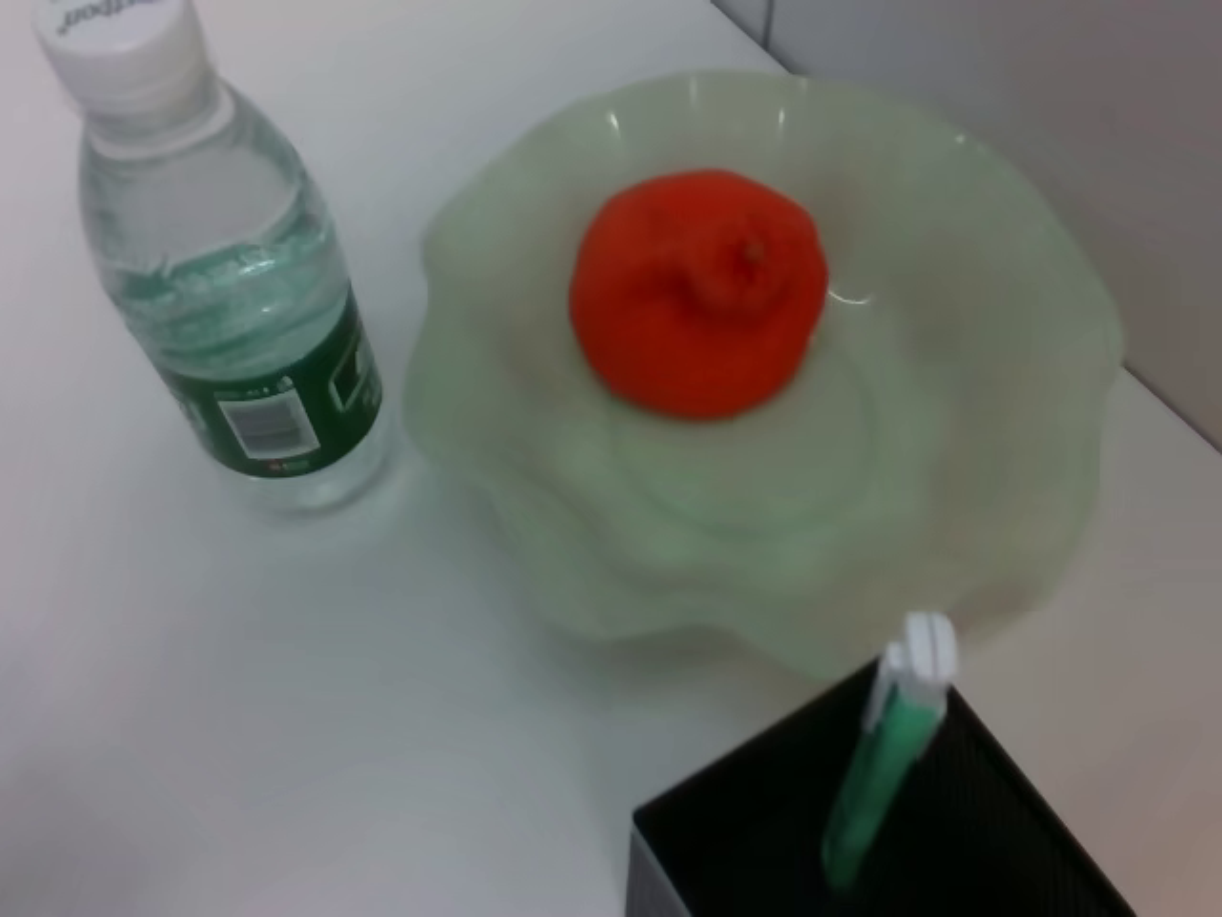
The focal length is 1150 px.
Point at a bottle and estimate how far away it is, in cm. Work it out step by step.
Position in the image: (230, 306)
Edge pixels: (102, 285), (323, 202)
Size in pixels = sqrt((323 - 102)**2 + (285 - 202)**2) = 236 px
Physical size ~ 5.8 cm
Depth = focal length * physical size / size in pixels = 1150 * 5.8 / 236 = 28.3 cm
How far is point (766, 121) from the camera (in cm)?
40.4
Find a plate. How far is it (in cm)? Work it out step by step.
Position in the image: (993, 287)
Edge pixels: (427, 304), (1102, 435)
Size in pixels = sqrt((1102 - 427)**2 + (435 - 304)**2) = 688 px
Physical size ~ 20.4 cm
Depth = focal length * physical size / size in pixels = 1150 * 20.4 / 688 = 34.1 cm
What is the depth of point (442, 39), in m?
0.493
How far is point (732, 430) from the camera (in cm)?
39.1
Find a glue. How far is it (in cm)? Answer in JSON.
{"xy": [883, 755], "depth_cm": 23.9}
